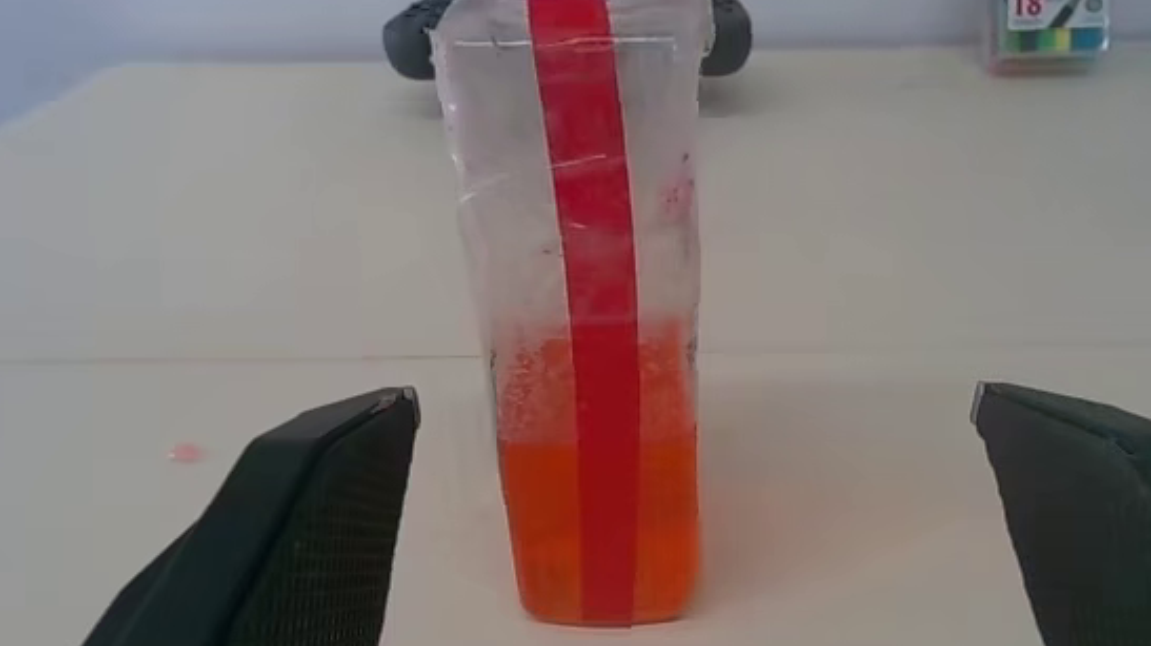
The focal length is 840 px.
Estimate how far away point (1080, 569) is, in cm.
8.0
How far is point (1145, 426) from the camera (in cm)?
7.9
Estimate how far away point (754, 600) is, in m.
0.196
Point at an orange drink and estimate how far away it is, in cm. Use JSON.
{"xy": [590, 527], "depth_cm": 17.4}
